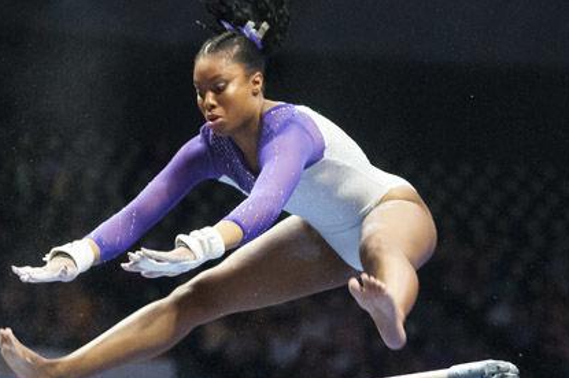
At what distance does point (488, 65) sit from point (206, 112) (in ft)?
38.7

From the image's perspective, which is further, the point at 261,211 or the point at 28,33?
the point at 28,33

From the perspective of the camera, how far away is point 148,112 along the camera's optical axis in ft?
66.9

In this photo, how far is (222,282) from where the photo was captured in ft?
29.7

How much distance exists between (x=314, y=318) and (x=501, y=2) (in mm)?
2366

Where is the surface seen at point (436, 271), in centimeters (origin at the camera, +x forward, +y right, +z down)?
(2125, 104, 57)

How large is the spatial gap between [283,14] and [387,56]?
35.6 ft

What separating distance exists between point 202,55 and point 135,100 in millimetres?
11724

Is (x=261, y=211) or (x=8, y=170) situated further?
(x=8, y=170)

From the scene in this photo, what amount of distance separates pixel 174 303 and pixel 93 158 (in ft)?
39.5

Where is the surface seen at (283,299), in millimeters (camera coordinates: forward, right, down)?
(9233, -4, 328)

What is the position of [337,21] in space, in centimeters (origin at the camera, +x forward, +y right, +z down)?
(1957, 34, -106)

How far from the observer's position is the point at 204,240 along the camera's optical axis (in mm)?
7613

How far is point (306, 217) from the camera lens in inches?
358

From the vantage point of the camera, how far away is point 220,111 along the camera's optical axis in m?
8.54

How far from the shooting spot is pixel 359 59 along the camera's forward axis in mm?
19720

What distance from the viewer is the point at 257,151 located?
8726 millimetres

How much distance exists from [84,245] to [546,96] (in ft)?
40.8

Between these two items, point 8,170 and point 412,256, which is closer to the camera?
point 412,256

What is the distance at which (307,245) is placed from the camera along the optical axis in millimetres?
9263

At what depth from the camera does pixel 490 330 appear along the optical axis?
2038cm
